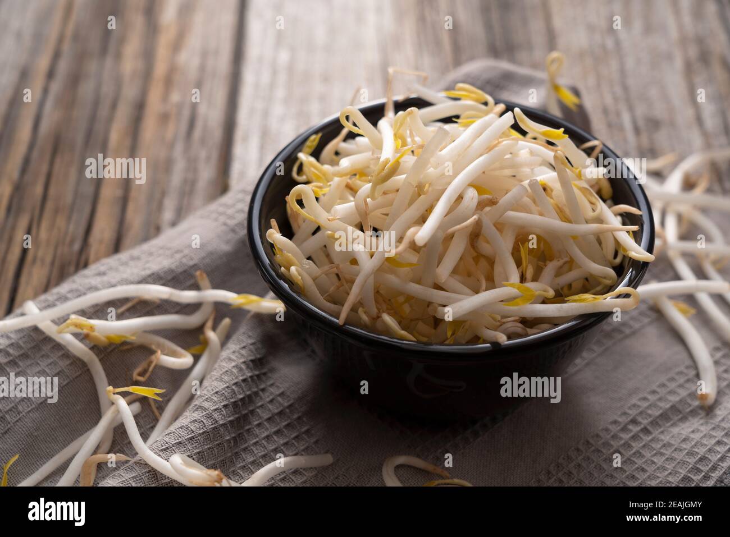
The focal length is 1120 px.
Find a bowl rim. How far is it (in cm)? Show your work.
Location: (437, 348)
Edges: (252, 255), (647, 264)
Apparent span = √((647 − 252)² + (264 − 255)²) = 395 px
Physical span ≈ 11.7 cm
Depth = focal length × physical span ÷ apparent span = 1120 × 11.7 ÷ 395 = 33.2 cm
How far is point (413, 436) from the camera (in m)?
0.369
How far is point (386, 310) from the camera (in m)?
0.343
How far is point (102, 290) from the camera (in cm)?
39.7
